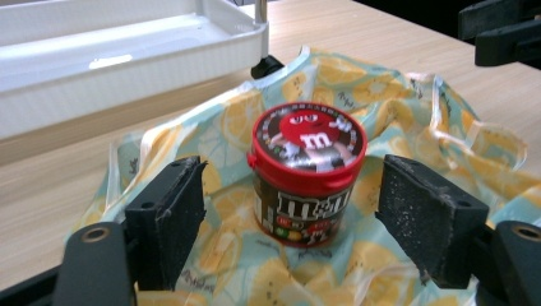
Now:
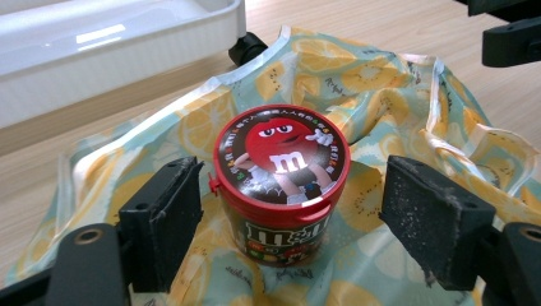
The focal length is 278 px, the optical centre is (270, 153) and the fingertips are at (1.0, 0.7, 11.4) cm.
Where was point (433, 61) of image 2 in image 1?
[432, 78]
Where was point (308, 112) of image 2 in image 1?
[329, 107]
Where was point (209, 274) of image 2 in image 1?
[241, 246]
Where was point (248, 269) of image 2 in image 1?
[275, 243]
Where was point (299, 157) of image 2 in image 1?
[324, 137]
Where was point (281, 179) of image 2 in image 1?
[311, 153]
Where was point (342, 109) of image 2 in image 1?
[354, 116]
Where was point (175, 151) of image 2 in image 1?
[216, 136]
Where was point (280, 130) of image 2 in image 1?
[307, 119]
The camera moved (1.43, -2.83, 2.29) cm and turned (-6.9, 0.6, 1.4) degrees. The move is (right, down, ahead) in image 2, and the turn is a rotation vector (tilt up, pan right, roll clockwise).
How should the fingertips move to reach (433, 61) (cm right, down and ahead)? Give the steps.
Same point in image 1: (432, 78)
Lens distortion: small
Without the rotation = (432, 78) rotated by (6.9, -0.6, -1.4) degrees = (432, 37)
Shift in y = 37 - 61 = -24 px
Pixels from centre = 37 - 153 = -116 px
Depth = (focal length * move down - pixels from centre * move ahead) / shift = (278 * (-2.83) - (-116) * 2.29) / (-24) = (-786.74 - (-265.64)) / (-24) = -521.1 / (-24) = 21.7 cm
Right of the camera: about 12.9 cm
Down from the camera: about -7.2 cm
Offset = (right, down, depth) - fingertips = (12.9, -7.2, 21.7) - (1.0, 0.7, 11.4) = (11.9, -7.9, 10.3) cm
Would the fingertips close on that exact spot? no
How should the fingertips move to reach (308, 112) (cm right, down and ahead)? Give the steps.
Same point in image 1: (329, 107)
Lens distortion: small
Without the rotation = (329, 107) rotated by (6.9, -0.6, -1.4) degrees = (326, 70)
Shift in y = 70 - 112 = -42 px
Pixels from centre = 70 - 153 = -83 px
Depth = (focal length * move down - pixels from centre * move ahead) / shift = (278 * (-2.83) - (-83) * 2.29) / (-42) = (-786.74 - (-190.07)) / (-42) = -596.67 / (-42) = 14.2 cm
Right of the camera = (x - centre x) * depth / focal length = (308 - 270) * 14.2 / 278 = 1.9 cm
Down from the camera = (y - centre y) * depth / focal length = (112 - 153) * 14.2 / 278 = -2.1 cm
Offset = (right, down, depth) - fingertips = (1.9, -2.1, 14.2) - (1.0, 0.7, 11.4) = (0.9, -2.8, 2.8) cm
Would the fingertips close on that exact spot? no
